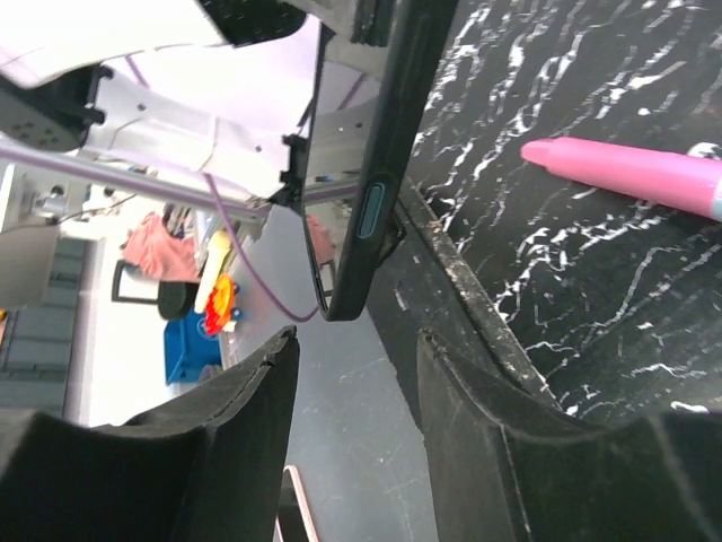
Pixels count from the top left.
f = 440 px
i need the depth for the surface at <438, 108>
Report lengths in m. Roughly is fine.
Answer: 0.53 m
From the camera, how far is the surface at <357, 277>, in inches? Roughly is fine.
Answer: 5 in
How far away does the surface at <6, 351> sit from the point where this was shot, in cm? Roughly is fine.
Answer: 212 cm
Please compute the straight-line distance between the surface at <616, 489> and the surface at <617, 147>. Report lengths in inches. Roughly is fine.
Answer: 14 in
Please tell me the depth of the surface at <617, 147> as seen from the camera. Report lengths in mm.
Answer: 322 mm
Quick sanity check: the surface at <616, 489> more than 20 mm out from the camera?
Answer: Yes
